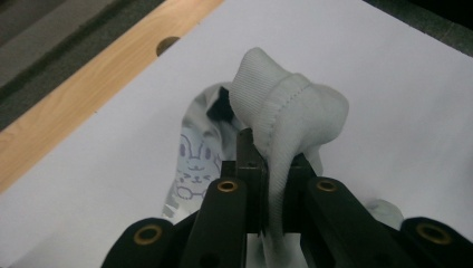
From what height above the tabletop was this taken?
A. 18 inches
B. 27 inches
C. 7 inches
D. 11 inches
D
